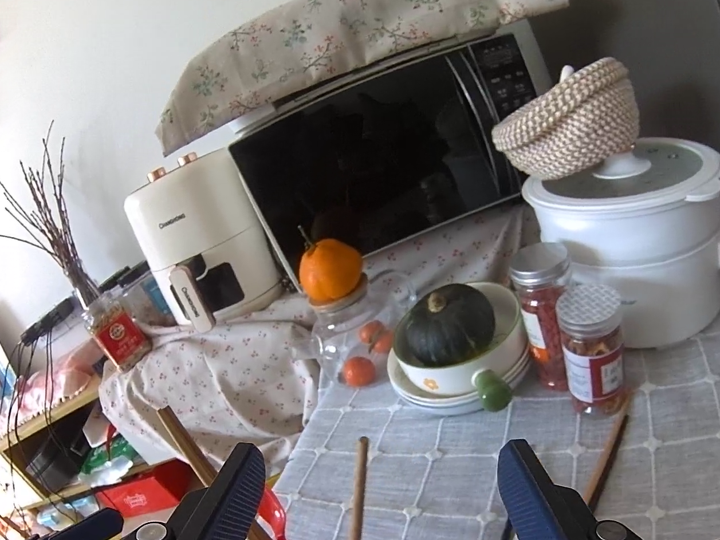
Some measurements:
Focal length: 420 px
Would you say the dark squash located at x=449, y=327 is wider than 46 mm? Yep
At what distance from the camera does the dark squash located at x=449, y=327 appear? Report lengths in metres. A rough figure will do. 0.43 m
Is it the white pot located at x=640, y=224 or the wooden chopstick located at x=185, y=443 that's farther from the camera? The white pot
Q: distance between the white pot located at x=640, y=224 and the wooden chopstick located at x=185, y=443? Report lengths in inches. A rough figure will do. 16 in
